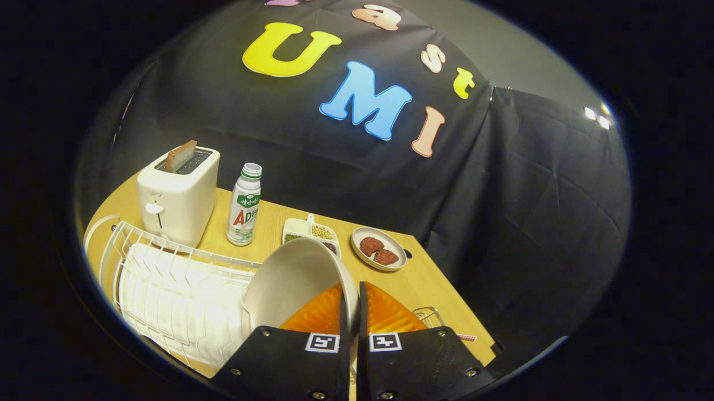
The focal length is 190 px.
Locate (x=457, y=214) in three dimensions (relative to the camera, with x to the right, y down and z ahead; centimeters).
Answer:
(58.7, 8.4, 99.3)

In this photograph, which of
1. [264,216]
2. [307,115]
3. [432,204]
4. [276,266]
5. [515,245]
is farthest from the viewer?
[432,204]

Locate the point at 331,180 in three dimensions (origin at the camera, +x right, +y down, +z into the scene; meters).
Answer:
(-0.104, -0.094, 0.765)

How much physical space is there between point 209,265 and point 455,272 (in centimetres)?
112.3

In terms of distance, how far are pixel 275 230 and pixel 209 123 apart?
49.4 cm

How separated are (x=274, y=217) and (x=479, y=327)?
75.2 cm

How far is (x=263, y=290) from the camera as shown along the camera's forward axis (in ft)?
0.654

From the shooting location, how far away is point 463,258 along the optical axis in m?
0.907

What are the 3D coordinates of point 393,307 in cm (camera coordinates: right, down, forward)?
(2.2, 7.3, 9.5)

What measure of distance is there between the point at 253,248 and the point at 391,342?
37.9cm

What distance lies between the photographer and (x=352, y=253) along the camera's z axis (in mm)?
514

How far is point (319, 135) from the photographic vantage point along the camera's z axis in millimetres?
659

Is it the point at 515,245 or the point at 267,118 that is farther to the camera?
the point at 515,245

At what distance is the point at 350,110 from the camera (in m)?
0.657

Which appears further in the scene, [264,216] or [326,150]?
[326,150]

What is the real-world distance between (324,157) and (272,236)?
0.416 m

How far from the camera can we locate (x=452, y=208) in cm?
102.4

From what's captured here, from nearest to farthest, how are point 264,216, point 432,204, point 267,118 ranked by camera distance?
point 264,216, point 267,118, point 432,204

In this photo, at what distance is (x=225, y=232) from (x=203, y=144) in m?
0.415

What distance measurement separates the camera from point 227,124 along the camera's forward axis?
0.484 meters

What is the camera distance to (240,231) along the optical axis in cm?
31.2

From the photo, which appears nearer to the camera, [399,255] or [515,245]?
[399,255]

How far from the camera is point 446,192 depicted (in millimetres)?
1095
